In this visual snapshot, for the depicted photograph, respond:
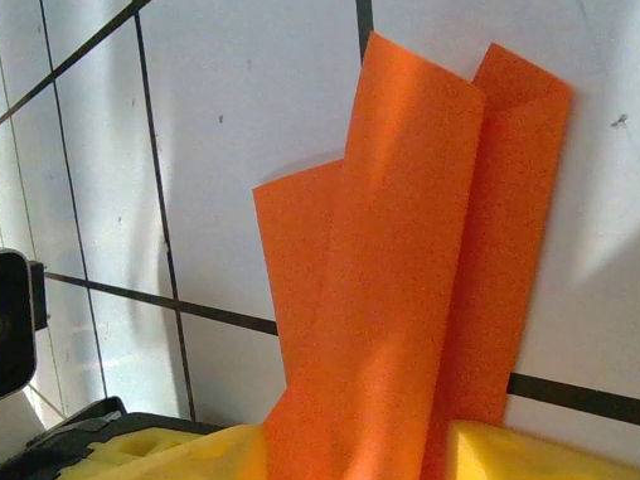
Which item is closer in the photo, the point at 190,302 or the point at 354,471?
the point at 354,471

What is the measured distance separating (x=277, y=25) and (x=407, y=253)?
2.58 inches

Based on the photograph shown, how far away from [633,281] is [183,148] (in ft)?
0.424

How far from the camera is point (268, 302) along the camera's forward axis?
0.134 metres

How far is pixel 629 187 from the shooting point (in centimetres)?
6.5

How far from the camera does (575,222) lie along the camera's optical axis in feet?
0.233

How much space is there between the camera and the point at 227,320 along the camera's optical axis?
0.152 metres

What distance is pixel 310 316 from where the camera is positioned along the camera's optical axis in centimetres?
11.8

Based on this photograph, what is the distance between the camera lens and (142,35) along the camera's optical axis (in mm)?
167

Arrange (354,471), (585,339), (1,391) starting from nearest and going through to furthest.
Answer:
(585,339) → (354,471) → (1,391)

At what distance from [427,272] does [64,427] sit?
0.488 ft

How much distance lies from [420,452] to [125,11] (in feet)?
0.548

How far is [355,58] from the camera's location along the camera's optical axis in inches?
3.91

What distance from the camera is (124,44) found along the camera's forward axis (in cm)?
17.9

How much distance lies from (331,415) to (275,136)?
2.58 inches

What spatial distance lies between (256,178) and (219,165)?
0.71 inches

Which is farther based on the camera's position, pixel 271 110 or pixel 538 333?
pixel 271 110

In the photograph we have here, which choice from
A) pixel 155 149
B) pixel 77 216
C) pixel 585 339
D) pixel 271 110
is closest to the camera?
pixel 585 339

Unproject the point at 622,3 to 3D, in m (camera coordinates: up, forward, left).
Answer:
(0.031, 0.063, -0.039)

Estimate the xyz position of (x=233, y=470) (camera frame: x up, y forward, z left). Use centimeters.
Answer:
(-3.4, 7.2, 1.3)

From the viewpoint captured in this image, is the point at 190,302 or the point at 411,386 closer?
the point at 411,386

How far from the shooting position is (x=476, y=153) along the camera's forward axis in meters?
0.077

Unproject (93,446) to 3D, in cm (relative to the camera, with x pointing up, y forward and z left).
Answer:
(-6.0, 14.3, 6.6)
